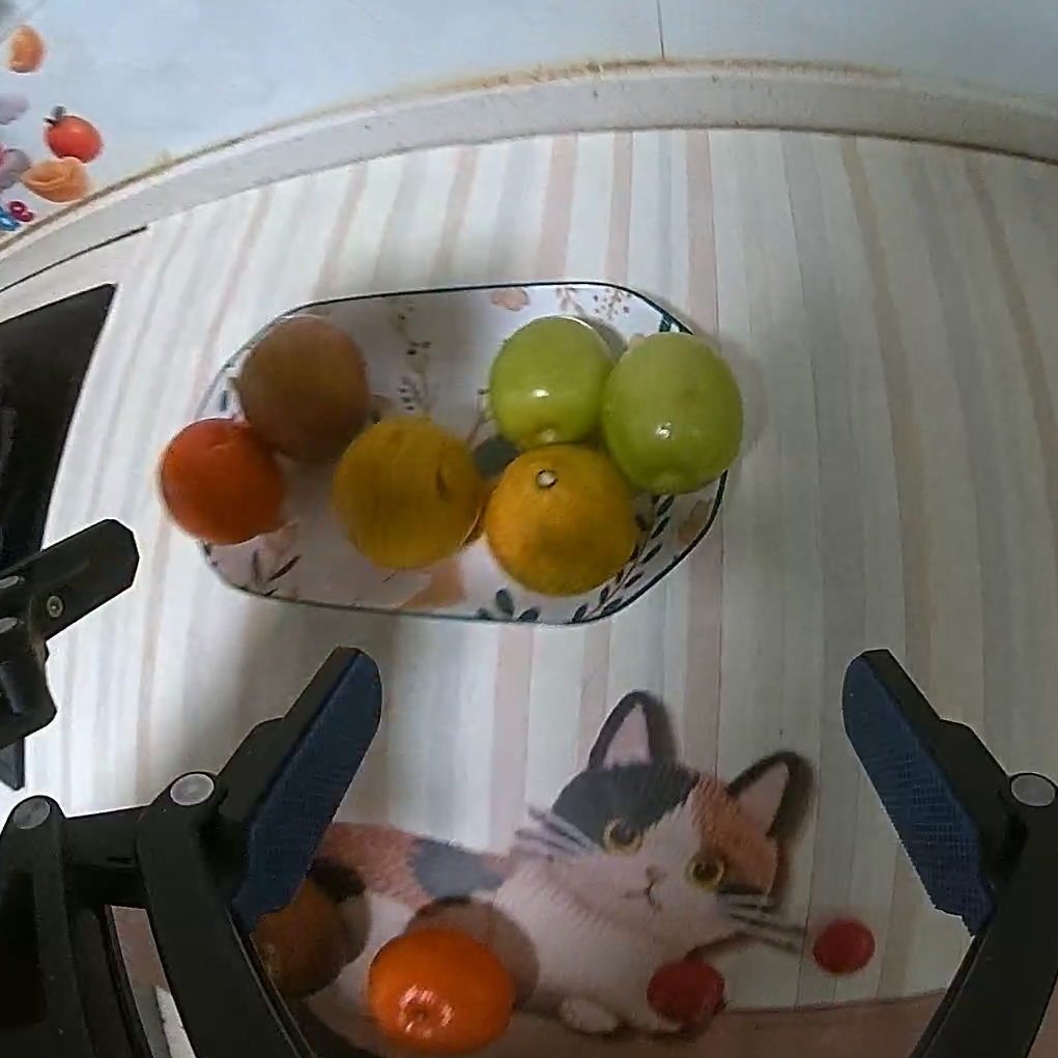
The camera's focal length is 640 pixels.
Q: the green fruit at (674, 416) how wide
Give it in metres.
A: about 0.052 m
Q: the depth at the green fruit at (674, 416) (metres)?
A: about 0.225 m
Q: What's the camera depth reading for the orange at (437, 991) (metres)?
A: about 0.189 m
